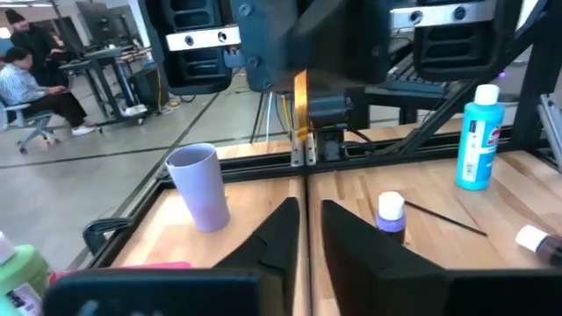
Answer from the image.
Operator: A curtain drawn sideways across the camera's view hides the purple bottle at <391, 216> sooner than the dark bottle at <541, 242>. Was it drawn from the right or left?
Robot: Left.
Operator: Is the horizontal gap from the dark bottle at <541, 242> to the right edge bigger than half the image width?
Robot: No.
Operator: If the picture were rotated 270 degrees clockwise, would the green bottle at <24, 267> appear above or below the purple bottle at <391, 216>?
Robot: Below.
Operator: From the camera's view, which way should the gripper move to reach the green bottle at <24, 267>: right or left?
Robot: Left.
